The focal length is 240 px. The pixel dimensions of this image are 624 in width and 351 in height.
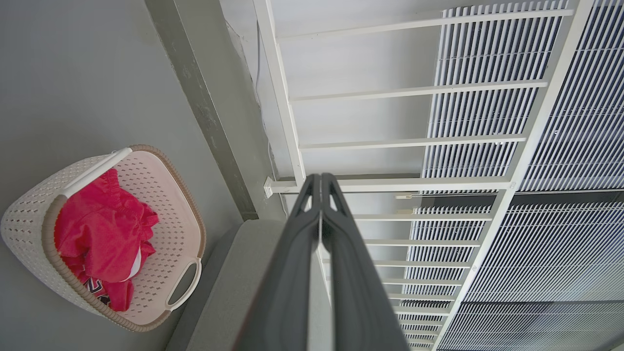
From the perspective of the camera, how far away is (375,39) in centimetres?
88.0

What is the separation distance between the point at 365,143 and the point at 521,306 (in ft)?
5.257

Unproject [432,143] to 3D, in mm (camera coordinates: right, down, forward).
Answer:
(428, -88, 834)

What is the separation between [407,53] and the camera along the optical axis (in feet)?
2.941

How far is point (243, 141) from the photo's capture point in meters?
0.876

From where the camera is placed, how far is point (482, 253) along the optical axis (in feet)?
3.696

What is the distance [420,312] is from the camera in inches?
59.72

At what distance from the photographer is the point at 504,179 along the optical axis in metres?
0.902

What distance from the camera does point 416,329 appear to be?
1673 millimetres

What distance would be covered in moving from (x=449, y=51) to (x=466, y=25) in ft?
0.250

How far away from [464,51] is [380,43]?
0.302 metres

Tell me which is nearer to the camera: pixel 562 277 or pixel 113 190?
pixel 113 190

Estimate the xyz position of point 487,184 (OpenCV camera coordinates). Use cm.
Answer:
(68.8, 6.2, 91.1)

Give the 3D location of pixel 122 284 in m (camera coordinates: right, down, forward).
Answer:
(-0.342, 0.213, 0.420)

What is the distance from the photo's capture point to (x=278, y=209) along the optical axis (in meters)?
1.221

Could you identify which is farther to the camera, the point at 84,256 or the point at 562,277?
the point at 562,277

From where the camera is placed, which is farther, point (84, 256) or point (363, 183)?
point (363, 183)

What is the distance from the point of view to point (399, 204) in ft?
3.744

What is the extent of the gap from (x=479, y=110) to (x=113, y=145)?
39.89 inches

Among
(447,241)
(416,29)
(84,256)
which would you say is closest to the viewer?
(84,256)

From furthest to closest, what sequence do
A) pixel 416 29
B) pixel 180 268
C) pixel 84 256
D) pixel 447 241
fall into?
1. pixel 447 241
2. pixel 416 29
3. pixel 180 268
4. pixel 84 256

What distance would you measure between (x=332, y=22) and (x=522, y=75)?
0.635 m

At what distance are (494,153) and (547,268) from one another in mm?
922
